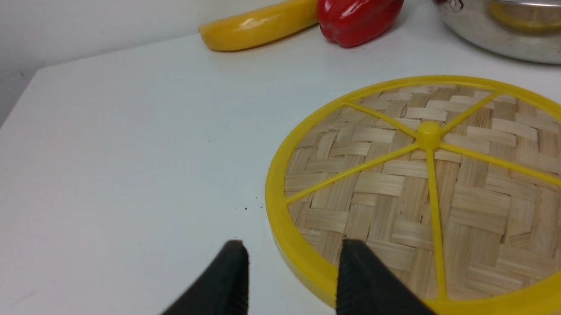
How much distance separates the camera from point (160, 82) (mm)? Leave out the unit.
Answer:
496
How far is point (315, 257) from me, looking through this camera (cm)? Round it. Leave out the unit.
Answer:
27
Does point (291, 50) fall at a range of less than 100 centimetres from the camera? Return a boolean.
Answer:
true
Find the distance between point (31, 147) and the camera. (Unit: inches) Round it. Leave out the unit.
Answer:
17
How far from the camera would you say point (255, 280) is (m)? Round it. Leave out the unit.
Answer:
0.28
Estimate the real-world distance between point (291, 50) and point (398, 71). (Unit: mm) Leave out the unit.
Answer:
126
